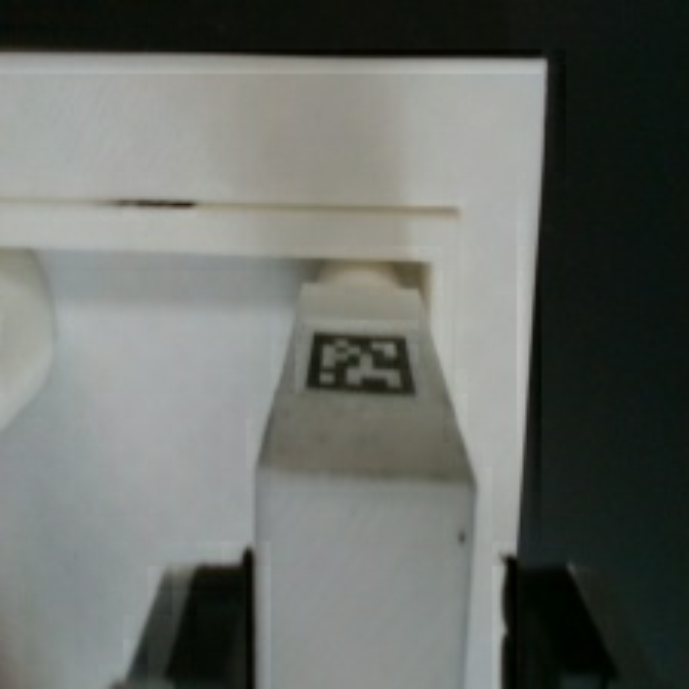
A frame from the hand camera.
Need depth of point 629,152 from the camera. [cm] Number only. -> 15.0
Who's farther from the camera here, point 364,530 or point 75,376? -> point 75,376
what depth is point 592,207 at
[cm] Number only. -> 15.3
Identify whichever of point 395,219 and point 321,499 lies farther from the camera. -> point 395,219
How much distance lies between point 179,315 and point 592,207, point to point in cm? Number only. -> 13.3
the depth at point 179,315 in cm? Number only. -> 15.9
